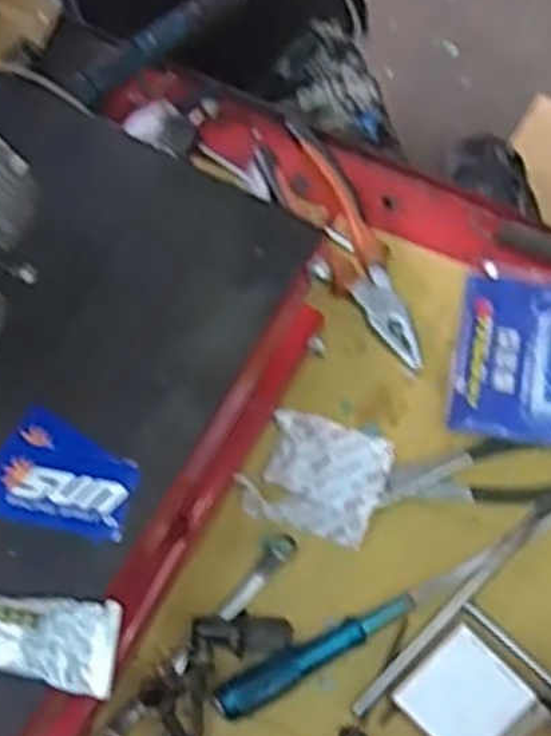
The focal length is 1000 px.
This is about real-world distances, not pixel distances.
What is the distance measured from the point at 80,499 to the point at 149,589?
0.140 meters

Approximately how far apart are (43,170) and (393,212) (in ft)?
0.909

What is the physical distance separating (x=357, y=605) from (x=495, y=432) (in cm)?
15.3

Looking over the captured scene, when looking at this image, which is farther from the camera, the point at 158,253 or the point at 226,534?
the point at 226,534

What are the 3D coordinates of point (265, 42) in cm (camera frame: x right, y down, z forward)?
(-1.0, -37.9, 122.8)

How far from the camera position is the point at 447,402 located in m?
0.692

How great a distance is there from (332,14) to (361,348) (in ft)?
2.111

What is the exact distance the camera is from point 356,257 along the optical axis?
72.9 centimetres

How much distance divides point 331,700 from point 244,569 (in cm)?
10.7

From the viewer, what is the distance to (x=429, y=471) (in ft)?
2.222

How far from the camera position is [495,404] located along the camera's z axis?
68.8 centimetres

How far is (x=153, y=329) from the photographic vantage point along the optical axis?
0.563 meters

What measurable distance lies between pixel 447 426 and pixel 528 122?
3.212 ft

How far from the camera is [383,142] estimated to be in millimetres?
1178

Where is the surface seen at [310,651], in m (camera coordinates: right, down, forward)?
(0.023, 0.183, 0.632)

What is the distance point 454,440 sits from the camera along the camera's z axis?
2.261ft

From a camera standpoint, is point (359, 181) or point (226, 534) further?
point (359, 181)

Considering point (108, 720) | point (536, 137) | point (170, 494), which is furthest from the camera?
point (536, 137)

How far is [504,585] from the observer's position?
66.0cm

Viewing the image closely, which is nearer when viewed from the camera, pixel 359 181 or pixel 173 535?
pixel 173 535

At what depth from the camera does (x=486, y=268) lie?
28.50 inches

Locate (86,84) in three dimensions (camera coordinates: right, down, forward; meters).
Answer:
(-0.142, -0.211, 0.792)

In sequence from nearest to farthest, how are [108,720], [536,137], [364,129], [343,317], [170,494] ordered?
[170,494], [108,720], [343,317], [364,129], [536,137]
